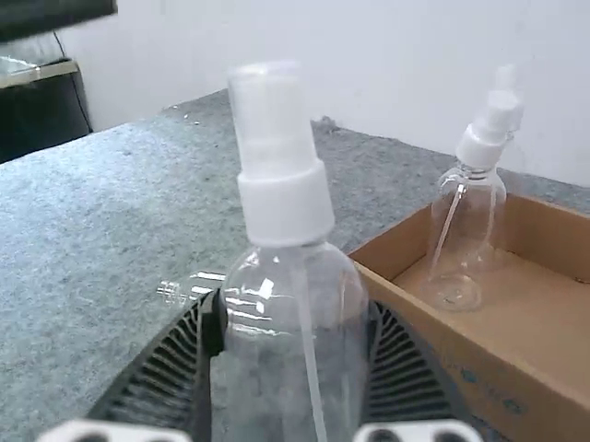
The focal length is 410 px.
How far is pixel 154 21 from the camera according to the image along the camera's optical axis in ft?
2.677

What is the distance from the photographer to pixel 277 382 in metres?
0.122

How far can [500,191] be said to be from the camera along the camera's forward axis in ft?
0.819

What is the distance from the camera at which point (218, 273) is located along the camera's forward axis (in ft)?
1.110

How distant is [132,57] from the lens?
93.0 centimetres

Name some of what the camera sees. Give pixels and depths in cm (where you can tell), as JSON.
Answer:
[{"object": "upright clear bottle", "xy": [288, 305]}, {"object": "clear uncapped bottle", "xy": [189, 291]}, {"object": "capped bottle", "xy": [466, 229], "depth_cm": 27.6}, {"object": "cardboard box", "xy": [545, 322], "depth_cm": 27.7}]

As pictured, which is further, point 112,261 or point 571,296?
point 112,261

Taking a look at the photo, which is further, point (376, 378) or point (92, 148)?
point (92, 148)

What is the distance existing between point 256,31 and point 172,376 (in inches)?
25.38

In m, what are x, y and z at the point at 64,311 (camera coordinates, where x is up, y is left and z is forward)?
(-0.068, 0.182, 0.316)

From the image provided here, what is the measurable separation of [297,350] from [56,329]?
25.8 cm

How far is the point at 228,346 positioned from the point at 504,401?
0.489ft

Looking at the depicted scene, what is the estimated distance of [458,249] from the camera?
0.997 ft

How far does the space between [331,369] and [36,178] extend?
1.765 feet

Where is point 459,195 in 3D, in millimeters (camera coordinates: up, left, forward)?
(16, -95, 255)

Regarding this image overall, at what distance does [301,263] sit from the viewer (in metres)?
0.110

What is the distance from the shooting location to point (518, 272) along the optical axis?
320 millimetres
